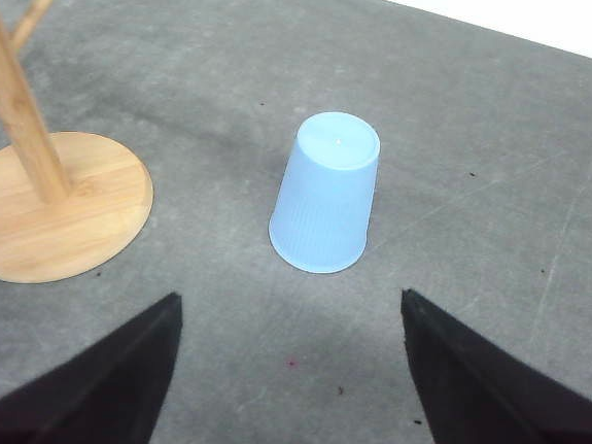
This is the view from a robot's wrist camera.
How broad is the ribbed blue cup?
6.8 centimeters.
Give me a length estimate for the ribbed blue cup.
12.5 centimeters.
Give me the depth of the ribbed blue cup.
33.8 centimeters.
